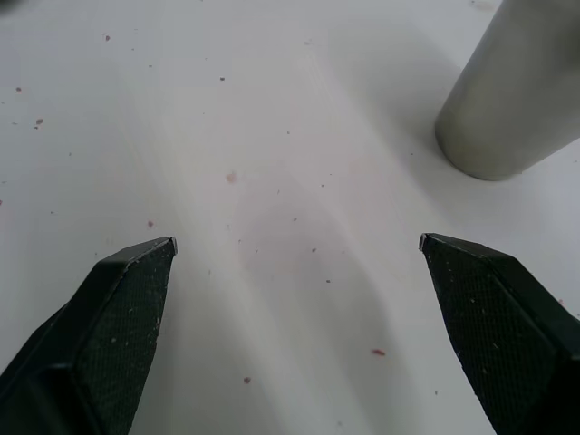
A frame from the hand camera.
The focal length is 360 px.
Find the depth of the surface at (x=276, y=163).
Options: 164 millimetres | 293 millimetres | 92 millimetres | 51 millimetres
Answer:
164 millimetres
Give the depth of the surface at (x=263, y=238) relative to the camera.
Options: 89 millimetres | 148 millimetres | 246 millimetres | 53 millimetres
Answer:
148 millimetres
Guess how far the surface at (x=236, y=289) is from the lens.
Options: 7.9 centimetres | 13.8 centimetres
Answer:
13.8 centimetres
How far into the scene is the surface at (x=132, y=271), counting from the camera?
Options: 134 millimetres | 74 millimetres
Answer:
74 millimetres
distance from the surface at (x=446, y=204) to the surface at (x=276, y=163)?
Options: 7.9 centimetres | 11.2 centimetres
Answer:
7.9 centimetres
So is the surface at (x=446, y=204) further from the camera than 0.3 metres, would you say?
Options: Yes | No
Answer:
No
